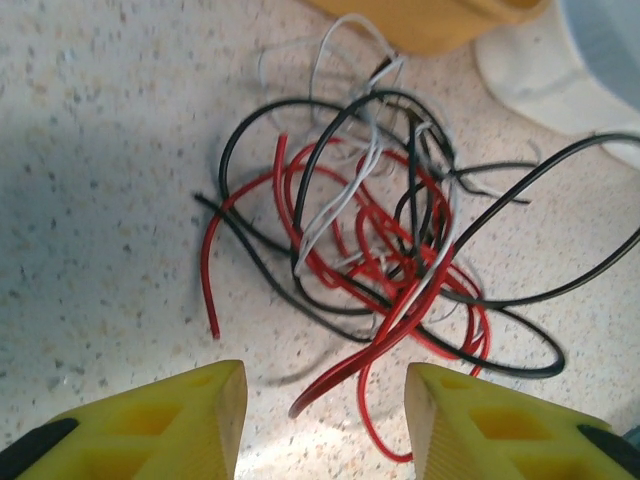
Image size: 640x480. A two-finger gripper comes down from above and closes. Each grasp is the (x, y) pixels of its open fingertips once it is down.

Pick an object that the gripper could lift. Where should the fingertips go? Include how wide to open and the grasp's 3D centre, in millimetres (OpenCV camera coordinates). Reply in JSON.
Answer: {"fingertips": [[173, 327], [243, 310]], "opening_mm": 29, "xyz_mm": [-44, 32, 155]}

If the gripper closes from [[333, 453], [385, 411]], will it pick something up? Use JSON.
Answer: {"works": true}

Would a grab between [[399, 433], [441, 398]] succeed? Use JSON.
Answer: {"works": false, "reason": "misses"}

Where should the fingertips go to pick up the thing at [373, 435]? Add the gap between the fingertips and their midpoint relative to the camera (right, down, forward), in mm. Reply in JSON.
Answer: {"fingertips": [[341, 457], [378, 408]], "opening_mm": 29, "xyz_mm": [19, 91, 183]}

